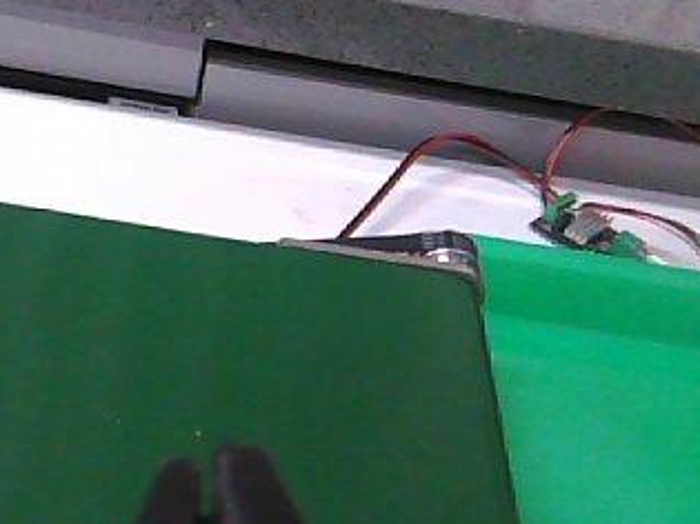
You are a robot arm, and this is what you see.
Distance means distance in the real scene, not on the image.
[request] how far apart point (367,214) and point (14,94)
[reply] Somewhere around 0.199 metres.
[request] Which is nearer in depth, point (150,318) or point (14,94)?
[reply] It looks like point (150,318) is nearer.
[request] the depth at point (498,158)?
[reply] The camera is 0.603 metres from point (498,158).
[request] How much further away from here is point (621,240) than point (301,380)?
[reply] About 0.199 metres.
